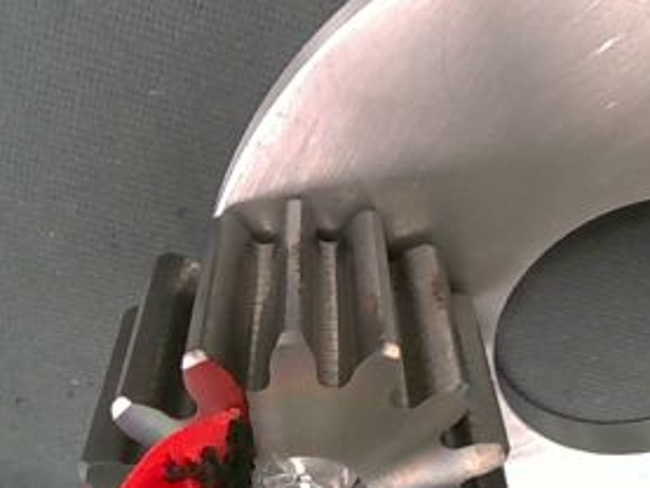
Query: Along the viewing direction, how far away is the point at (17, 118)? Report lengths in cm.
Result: around 12.7 centimetres
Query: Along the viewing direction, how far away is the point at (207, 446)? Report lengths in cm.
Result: around 9.5 centimetres
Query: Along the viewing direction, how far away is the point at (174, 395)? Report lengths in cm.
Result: around 11.2 centimetres
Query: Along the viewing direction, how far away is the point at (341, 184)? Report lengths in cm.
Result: around 12.5 centimetres
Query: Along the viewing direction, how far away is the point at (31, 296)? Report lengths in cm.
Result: around 14.4 centimetres
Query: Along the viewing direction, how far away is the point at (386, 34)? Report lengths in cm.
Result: around 11.4 centimetres
